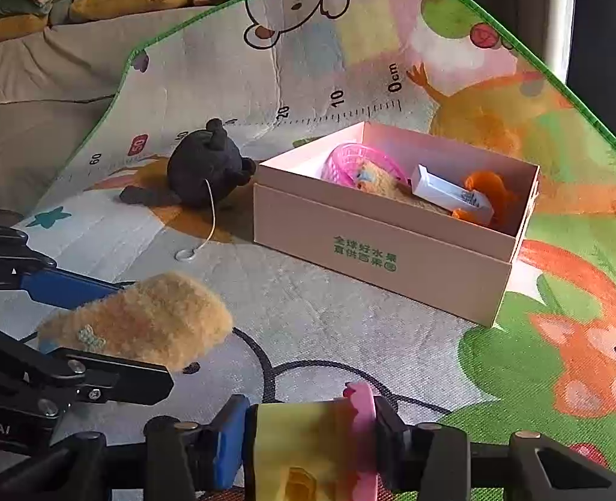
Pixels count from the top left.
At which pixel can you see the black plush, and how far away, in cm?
<204, 170>, 39 cm

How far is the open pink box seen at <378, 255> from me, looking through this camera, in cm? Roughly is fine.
31 cm

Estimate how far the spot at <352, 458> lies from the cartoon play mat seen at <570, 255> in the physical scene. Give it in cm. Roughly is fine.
37 cm

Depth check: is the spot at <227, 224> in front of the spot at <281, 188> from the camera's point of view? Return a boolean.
false

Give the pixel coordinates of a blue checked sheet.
not found

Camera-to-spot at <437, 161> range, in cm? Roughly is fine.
44 cm

